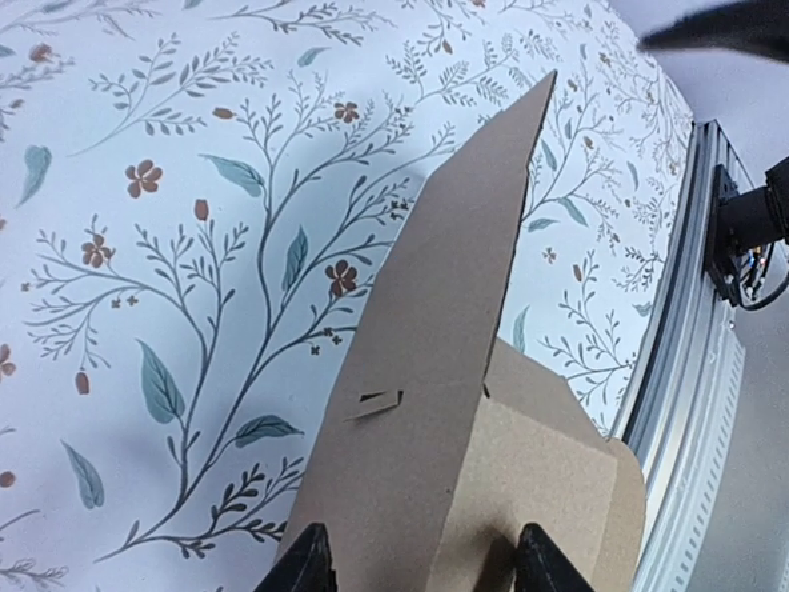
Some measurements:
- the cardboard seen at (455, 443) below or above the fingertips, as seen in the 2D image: Above.
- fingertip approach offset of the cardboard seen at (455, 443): 1.3 cm.
